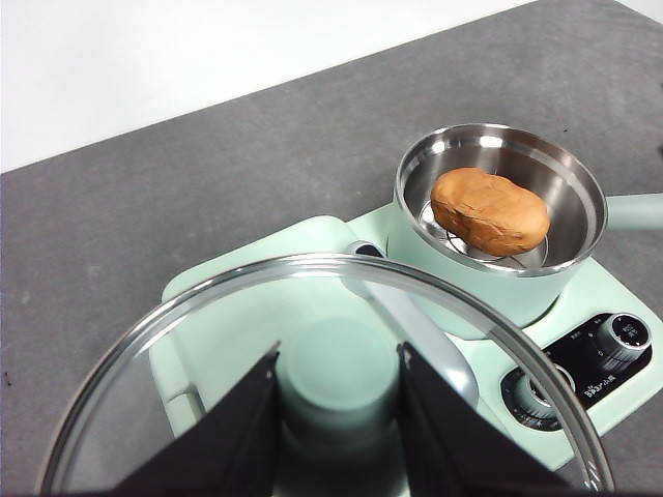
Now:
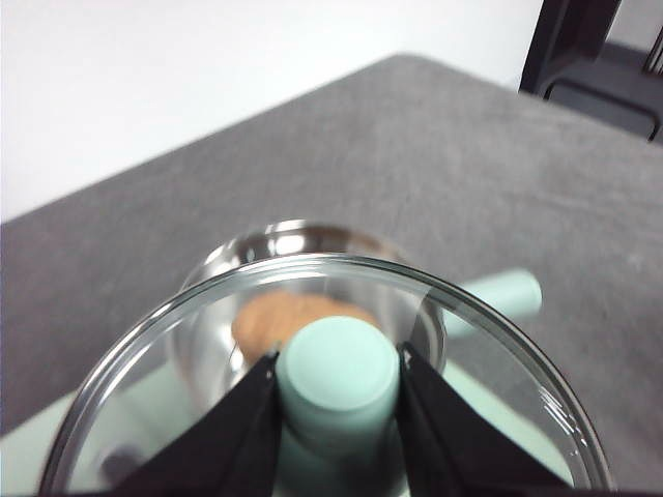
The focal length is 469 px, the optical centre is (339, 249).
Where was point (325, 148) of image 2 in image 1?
[493, 74]
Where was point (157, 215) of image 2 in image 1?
[345, 112]
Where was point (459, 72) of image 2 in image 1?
[637, 17]
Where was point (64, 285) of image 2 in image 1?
[277, 154]
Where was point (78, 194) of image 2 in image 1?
[283, 86]
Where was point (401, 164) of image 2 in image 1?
[564, 97]
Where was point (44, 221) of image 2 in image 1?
[258, 103]
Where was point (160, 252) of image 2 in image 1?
[347, 141]
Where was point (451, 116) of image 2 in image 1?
[621, 59]
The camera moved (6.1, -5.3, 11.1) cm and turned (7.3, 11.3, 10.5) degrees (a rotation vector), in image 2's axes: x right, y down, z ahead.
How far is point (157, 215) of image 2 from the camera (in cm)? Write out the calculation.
Same point in image 1: (345, 112)
Lens distortion: small
Without the rotation = (345, 112) rotated by (-7.3, -11.3, -10.5) degrees = (233, 182)
Shift in x = 233 - 157 = 76 px
Pixels from centre = 233 - 339 = -106 px
Depth = (focal length * move right - pixels from centre * move ahead) / shift = (469 * 6.1 - (-106) * 11.1) / 76 = (2860.9 - (-1176.6)) / 76 = 4037.5 / 76 = 53.1 cm
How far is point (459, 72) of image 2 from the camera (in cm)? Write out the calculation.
Same point in image 1: (637, 17)
Lens distortion: small
Without the rotation = (637, 17) rotated by (-7.3, -11.3, -10.5) degrees = (475, 68)
Shift in x = 475 - 459 = 16 px
Pixels from centre = 475 - 339 = 136 px
Depth = (focal length * move right - pixels from centre * move ahead) / shift = (469 * 6.1 - 136 * 11.1) / 16 = (2860.9 - 1509.6) / 16 = 1351.3 / 16 = 84.5 cm
